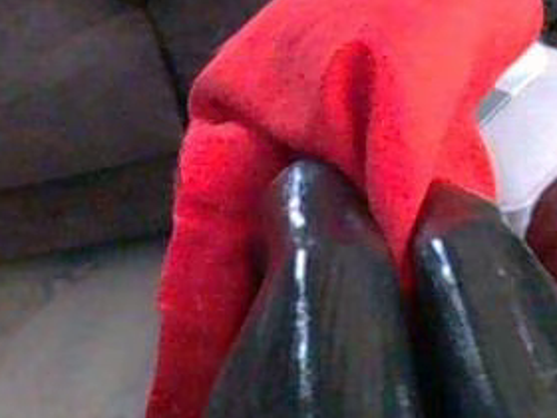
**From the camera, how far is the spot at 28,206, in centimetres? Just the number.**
107.2

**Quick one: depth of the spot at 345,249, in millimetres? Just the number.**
67

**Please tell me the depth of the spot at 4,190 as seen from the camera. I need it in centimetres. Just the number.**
104.6

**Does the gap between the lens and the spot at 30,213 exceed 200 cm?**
No

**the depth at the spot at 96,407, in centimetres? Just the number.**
102.8

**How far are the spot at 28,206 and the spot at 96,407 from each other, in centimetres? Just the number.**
27.6

